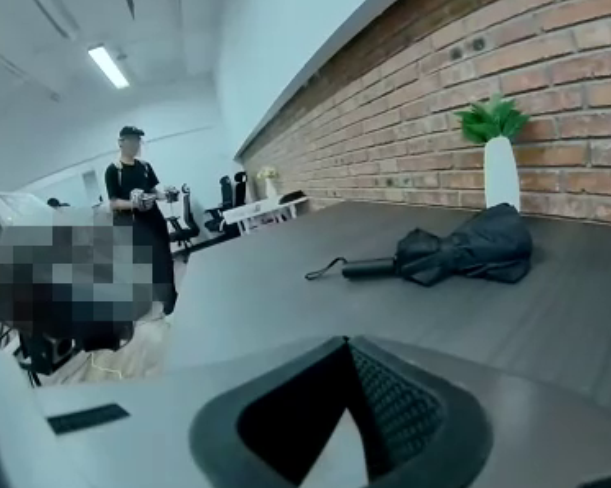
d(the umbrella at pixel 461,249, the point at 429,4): 69cm
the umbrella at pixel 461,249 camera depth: 34cm
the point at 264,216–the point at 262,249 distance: 107cm
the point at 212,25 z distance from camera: 252cm
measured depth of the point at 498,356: 21cm
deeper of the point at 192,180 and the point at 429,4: the point at 192,180
